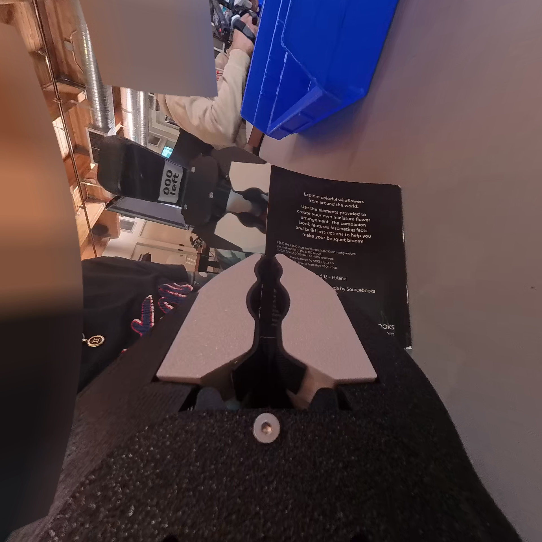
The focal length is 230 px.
Operator: Camera-to-pixel <412, 204> range? Reply in plain English.
Robot: Measured from the camera, pixel <412, 204> is 0.165 meters away.
Operator: Which is nearer in depth, pixel <257, 109> or pixel <284, 139>? Reply in plain English.
Robot: Out of pixel <257, 109> and pixel <284, 139>, closest to the camera is pixel <257, 109>.
Operator: Am I right that pixel <275, 329> is closer to the camera than pixel <128, 353>, or not?
Robot: No.
